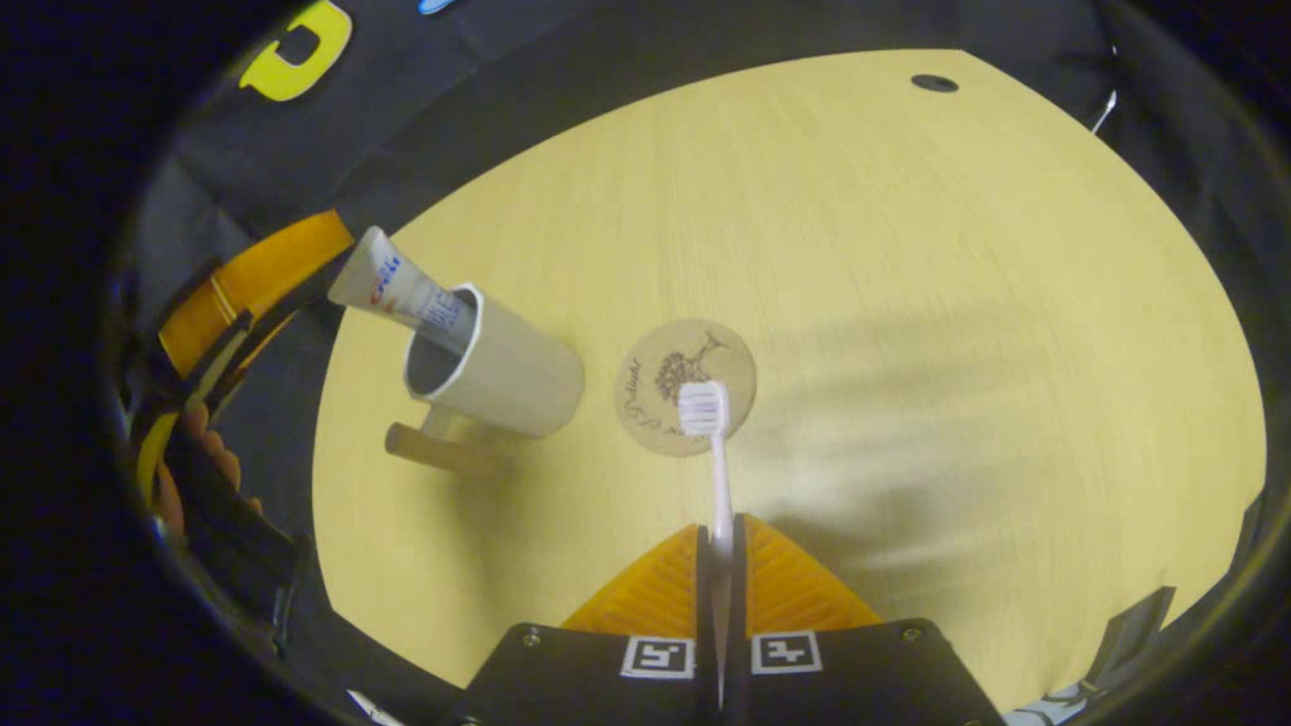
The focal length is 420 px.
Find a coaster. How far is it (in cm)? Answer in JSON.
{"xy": [692, 350], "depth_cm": 26.1}
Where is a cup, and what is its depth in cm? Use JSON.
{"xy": [507, 384], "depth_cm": 21.2}
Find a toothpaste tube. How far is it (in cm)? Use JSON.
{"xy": [383, 287], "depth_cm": 14.4}
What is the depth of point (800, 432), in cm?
22.6
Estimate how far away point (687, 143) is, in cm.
37.3
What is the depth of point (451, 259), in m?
0.435
